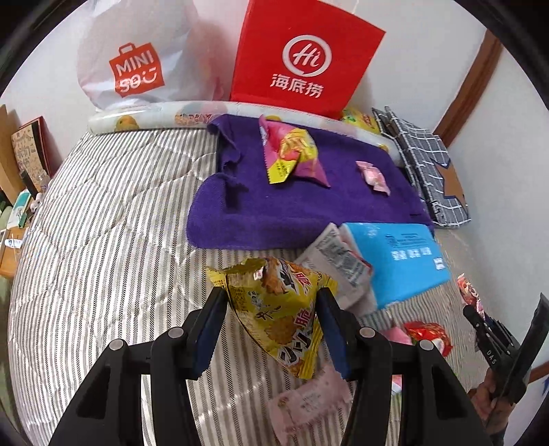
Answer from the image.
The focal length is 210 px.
**How far does the spot at pixel column 285, row 363 lie from the point of view of this shot? Use metres.**
0.106

**The spot at pixel column 429, row 314 — depth? Use metres.**
0.224

**Say whether the spot at pixel column 204, row 157 sits closer to the lens than the spot at pixel column 413, row 186 does. Yes or no?**
yes

**Can you tell me which is farther away, the spot at pixel column 152, row 118 or the spot at pixel column 99, row 257?**
spot at pixel column 152, row 118

**Distance of the spot at pixel column 152, row 160 from the lens? Use metres.**
0.247

